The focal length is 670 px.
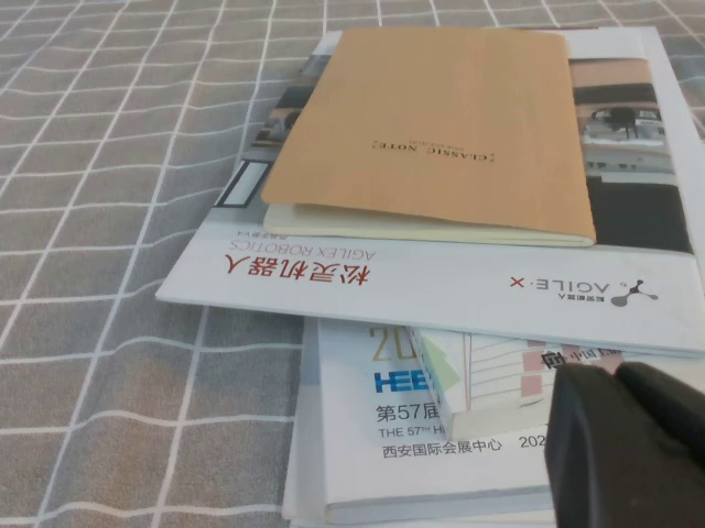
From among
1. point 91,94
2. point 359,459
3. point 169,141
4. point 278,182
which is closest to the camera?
point 359,459

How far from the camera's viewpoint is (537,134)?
1.050 feet

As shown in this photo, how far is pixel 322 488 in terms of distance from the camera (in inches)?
9.15

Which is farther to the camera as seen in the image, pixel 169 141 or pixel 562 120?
pixel 169 141

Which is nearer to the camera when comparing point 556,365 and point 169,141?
point 556,365

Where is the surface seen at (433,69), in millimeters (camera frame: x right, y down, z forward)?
(49, -114, 376)

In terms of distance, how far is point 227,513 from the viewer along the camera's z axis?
0.786 feet

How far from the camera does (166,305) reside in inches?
12.75

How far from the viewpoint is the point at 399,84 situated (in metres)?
0.365

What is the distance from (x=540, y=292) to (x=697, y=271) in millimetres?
61

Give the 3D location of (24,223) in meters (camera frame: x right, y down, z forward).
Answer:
(-0.186, -0.028, 0.389)

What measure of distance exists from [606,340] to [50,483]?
8.36 inches

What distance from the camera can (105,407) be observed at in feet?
0.910

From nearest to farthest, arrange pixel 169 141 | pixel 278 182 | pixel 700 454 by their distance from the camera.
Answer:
pixel 700 454 < pixel 278 182 < pixel 169 141

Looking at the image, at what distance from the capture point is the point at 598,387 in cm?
10.3

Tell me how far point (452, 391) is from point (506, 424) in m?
0.022

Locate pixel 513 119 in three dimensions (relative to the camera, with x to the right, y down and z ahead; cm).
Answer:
(8.3, -7.6, 33.1)

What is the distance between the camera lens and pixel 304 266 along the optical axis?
28.2 cm

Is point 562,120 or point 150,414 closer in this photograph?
point 150,414

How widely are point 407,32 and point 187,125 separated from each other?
0.160 metres

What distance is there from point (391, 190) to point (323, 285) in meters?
0.053

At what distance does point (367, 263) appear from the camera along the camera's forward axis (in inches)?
11.00

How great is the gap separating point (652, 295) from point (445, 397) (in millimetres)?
89
